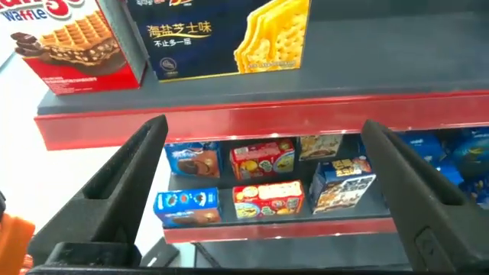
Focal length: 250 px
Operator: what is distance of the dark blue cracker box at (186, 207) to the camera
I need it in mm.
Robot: 519 mm
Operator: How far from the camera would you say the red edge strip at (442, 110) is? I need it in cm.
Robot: 26.4 cm
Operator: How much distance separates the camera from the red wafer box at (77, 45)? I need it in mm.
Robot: 221 mm
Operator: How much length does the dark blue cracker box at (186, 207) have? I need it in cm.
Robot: 13.2 cm
